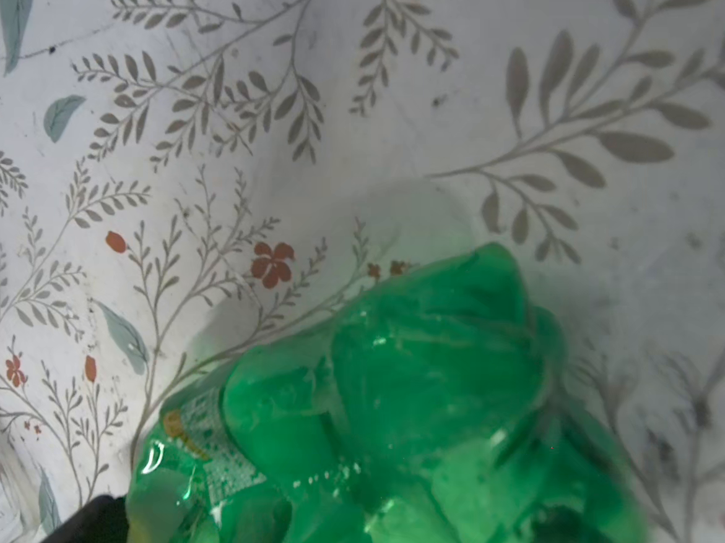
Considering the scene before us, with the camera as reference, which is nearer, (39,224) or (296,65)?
(296,65)

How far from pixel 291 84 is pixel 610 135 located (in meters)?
0.080

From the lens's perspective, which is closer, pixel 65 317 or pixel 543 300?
pixel 543 300

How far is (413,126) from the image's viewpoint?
10.8cm

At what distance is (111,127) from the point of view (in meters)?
0.138

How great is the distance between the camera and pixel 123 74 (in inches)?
5.29

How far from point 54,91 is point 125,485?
0.142 meters

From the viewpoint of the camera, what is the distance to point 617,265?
9.8cm

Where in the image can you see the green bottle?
(399, 433)

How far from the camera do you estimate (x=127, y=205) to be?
0.140 meters

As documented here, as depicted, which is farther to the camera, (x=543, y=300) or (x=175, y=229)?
(x=175, y=229)

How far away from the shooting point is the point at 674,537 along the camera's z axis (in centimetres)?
10.1

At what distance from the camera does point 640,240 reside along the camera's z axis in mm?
97

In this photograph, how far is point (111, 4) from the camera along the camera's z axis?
0.435 ft

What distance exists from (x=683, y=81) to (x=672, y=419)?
6.8cm

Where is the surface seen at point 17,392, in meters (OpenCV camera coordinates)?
(-0.152, 0.050, 0.171)

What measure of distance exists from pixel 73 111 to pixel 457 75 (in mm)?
132

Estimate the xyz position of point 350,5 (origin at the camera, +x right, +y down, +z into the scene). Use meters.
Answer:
(-0.004, -0.064, 0.110)
